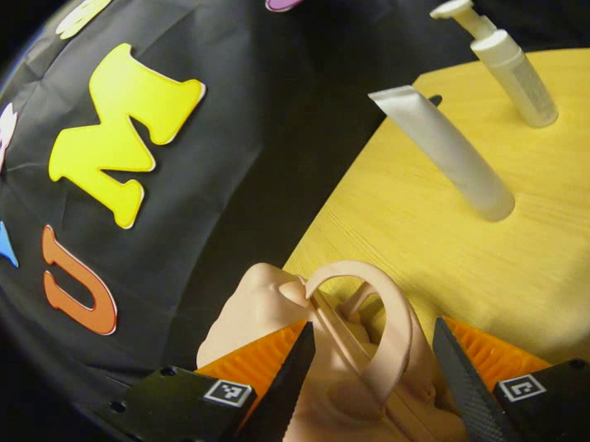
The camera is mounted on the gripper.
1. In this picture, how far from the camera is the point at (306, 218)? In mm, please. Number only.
549
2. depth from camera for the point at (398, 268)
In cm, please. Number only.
26.3
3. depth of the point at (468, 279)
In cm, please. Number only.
18.0
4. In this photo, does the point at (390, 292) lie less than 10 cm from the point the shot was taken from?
no
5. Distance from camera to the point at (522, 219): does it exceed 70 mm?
yes
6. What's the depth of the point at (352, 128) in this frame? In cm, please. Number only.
49.2
